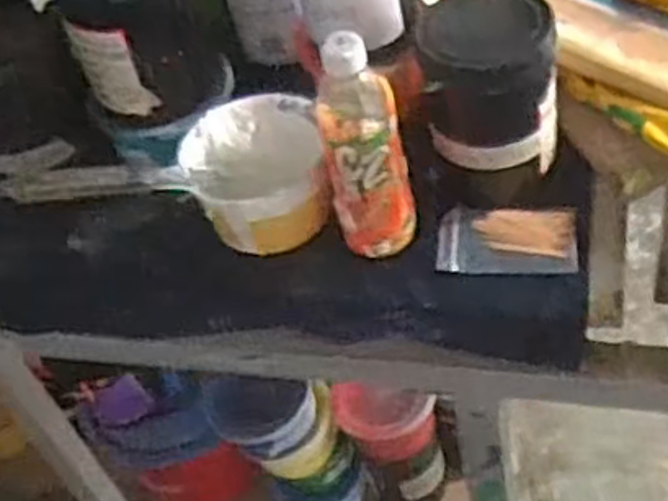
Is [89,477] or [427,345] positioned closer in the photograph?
[427,345]

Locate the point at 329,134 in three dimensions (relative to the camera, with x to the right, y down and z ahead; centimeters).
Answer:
(-0.3, -8.6, 76.2)

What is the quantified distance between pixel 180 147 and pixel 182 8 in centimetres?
11.6

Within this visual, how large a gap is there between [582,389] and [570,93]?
0.815 feet

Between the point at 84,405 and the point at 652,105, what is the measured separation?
0.765m

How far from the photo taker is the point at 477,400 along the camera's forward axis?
0.846 meters

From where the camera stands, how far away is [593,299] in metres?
0.793

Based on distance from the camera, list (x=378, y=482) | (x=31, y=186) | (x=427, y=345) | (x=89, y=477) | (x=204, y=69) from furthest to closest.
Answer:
(x=378, y=482) → (x=89, y=477) → (x=204, y=69) → (x=427, y=345) → (x=31, y=186)

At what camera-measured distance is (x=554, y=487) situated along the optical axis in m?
1.513

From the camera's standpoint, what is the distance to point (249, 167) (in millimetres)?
895

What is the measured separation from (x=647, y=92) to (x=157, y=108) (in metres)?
0.407

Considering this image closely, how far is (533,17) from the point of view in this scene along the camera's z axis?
0.779 m

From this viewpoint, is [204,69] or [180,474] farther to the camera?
[180,474]

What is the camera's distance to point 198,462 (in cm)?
138.2

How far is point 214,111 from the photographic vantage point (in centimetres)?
89.3

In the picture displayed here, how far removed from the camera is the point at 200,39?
0.905m

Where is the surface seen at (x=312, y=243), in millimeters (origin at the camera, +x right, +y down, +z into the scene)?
(-18, -6, 868)

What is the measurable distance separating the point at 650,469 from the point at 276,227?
0.878m

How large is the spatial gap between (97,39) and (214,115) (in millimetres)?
117

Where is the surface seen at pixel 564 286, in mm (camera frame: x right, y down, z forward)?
(185, 29, 819)

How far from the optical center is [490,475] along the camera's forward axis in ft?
3.096

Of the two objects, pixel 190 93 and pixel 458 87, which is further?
pixel 190 93

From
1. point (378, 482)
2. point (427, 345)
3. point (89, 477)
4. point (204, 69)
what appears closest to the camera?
point (427, 345)
